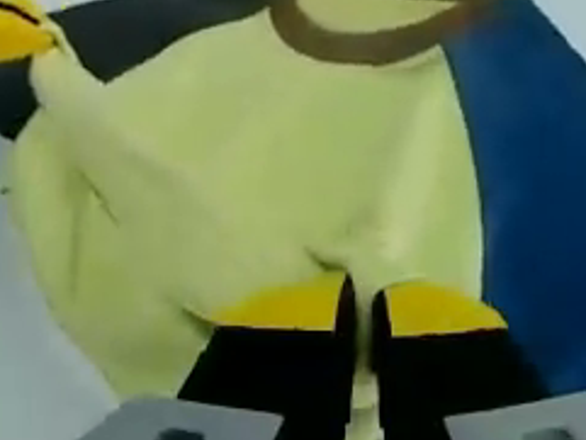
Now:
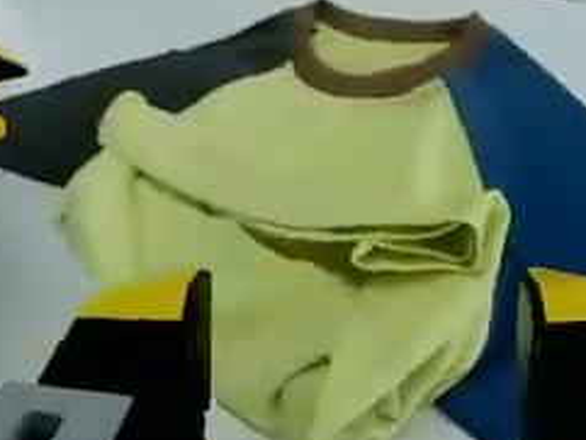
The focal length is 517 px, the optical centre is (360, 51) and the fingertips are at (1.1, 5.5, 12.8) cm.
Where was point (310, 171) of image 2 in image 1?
[276, 149]
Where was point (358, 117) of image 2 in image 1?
[339, 87]
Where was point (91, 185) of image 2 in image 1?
[29, 151]
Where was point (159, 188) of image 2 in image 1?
[101, 158]
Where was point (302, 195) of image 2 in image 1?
[264, 177]
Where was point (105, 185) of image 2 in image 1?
[42, 152]
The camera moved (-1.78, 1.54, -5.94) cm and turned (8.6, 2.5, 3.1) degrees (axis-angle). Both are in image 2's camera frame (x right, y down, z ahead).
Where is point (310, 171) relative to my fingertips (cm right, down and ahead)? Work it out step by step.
Same point in image 1: (276, 149)
Lens distortion: small
With the camera's turn undone = (276, 149) rotated by (-8.6, -2.5, -3.1) degrees = (256, 239)
Disparity in y = 239 - 171 = 68 px
Pixels from centre = 239 - 51 = 188 px
Depth = (focal length * move down - pixels from centre * move ahead) / disparity = (517 * 1.54 - 188 * (-5.94)) / 68 = (796.18 - (-1116.72)) / 68 = 1912.9 / 68 = 28.1 cm
Right of the camera: about -2.8 cm
Down from the camera: about 6.7 cm
Offset = (right, down, depth) - fingertips = (-2.8, 6.7, 28.1) - (1.1, 5.5, 12.8) = (-3.9, 1.2, 15.3) cm
Would closing now pinch that exact spot? no
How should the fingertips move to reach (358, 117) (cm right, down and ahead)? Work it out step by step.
Same point in image 1: (339, 87)
Lens distortion: small
With the camera's turn undone = (339, 87) rotated by (-8.6, -2.5, -3.1) degrees = (320, 168)
Disparity in y = 168 - 117 = 51 px
Pixels from centre = 168 - 51 = 117 px
Depth = (focal length * move down - pixels from centre * move ahead) / disparity = (517 * 1.54 - 117 * (-5.94)) / 51 = (796.18 - (-694.98)) / 51 = 1491.16 / 51 = 29.2 cm
Right of the camera = (x - centre x) * depth / focal length = (358 - 360) * 29.2 / 517 = -0.1 cm
Down from the camera = (y - centre y) * depth / focal length = (117 - 51) * 29.2 / 517 = 3.7 cm
Offset = (right, down, depth) - fingertips = (-0.1, 3.7, 29.2) - (1.1, 5.5, 12.8) = (-1.2, -1.8, 16.4) cm
Would closing now pinch that exact spot? no
